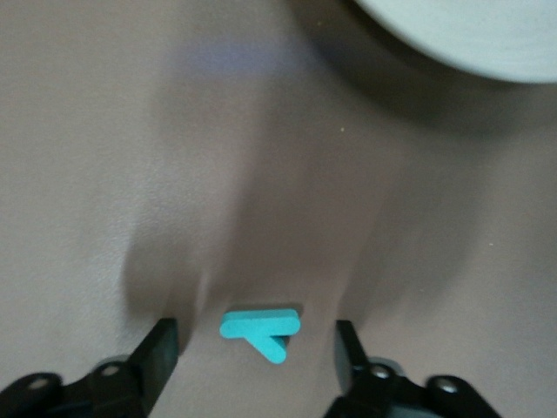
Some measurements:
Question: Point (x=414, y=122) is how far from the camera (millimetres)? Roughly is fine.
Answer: Seen from the camera, point (x=414, y=122) lies at a depth of 144 mm.

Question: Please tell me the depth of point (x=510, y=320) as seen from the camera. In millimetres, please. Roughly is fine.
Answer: The camera sees point (x=510, y=320) at a depth of 166 mm.

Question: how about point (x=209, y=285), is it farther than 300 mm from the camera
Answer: No

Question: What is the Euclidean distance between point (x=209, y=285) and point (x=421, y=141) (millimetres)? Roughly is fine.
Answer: The segment joining point (x=209, y=285) and point (x=421, y=141) has a length of 113 mm.

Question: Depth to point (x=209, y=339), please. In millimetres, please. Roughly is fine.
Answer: Along the camera's viewing axis, point (x=209, y=339) is 155 mm out.

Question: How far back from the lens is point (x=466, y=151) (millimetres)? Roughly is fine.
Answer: Relative to the camera, point (x=466, y=151) sits at a depth of 148 mm.

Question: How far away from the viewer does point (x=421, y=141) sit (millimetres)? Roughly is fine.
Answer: The camera is separated from point (x=421, y=141) by 146 mm.

